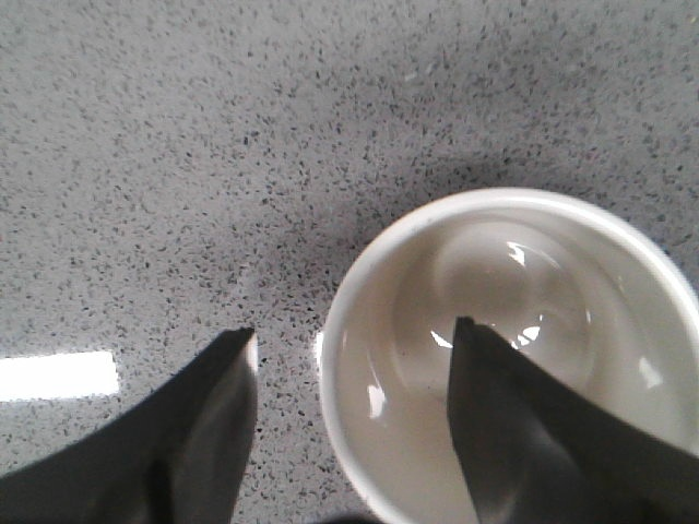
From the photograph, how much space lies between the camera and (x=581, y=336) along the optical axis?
0.685 feet

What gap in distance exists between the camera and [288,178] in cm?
23.3

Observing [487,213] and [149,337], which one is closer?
[487,213]

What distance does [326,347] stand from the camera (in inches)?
5.94

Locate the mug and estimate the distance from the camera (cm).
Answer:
(513,273), 21.3 cm

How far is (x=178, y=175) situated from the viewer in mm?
243

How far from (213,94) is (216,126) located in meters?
0.014

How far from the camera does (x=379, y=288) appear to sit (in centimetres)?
20.4

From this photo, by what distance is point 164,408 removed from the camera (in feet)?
0.268

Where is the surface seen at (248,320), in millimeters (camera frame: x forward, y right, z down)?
(236, -45, 36)

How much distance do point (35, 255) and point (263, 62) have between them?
0.142m

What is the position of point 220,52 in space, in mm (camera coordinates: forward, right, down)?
(239, -58, -82)

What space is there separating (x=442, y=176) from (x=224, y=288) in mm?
107

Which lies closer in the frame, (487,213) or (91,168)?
(487,213)

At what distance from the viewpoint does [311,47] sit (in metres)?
0.231

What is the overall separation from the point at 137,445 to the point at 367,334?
0.129m

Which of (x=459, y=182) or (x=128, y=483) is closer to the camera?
(x=128, y=483)

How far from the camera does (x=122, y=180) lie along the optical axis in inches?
9.75
